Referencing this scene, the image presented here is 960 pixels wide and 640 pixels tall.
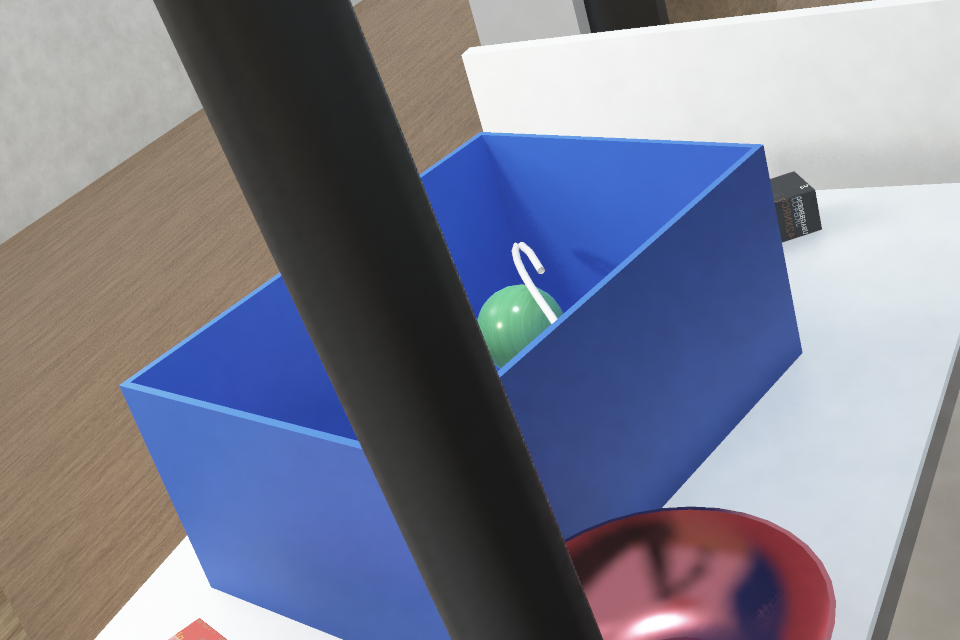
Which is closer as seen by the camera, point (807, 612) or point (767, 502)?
point (807, 612)

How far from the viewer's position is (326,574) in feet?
2.829

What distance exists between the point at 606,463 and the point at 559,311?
0.636 ft

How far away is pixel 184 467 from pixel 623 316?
29.9cm

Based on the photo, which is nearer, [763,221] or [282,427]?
[282,427]

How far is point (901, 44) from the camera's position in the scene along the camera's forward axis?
1237 millimetres

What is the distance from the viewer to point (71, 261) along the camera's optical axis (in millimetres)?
4140

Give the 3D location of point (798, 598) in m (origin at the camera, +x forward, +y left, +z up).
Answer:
(0.773, -0.175, -0.153)

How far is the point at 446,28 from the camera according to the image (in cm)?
522.2

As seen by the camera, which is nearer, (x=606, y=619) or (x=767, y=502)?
(x=606, y=619)

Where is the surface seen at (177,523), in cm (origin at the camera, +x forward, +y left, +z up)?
(272.5, 58.5, -39.4)

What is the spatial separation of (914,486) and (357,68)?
0.567 meters

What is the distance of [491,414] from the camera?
497 mm

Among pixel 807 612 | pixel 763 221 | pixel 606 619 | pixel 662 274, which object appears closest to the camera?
pixel 807 612

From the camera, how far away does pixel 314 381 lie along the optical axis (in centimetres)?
102.6

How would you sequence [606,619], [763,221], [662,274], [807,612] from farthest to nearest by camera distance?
[763,221], [662,274], [606,619], [807,612]

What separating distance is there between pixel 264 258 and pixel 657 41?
2545 millimetres

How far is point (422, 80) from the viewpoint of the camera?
4751 mm

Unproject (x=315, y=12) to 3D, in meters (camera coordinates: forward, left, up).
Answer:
(0.423, 0.049, 0.092)

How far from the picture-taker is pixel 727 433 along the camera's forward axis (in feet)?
3.203

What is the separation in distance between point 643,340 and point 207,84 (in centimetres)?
49.9

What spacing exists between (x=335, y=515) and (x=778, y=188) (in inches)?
22.14

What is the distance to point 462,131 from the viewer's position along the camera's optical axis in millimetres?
4212
